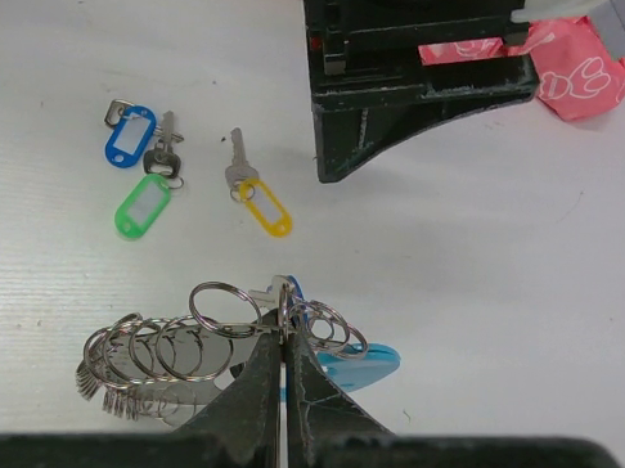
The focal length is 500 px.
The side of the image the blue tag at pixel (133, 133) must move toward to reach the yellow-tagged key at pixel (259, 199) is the right.
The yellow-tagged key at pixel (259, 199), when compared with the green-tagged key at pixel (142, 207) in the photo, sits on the right.
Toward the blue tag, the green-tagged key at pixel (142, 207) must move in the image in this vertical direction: up.
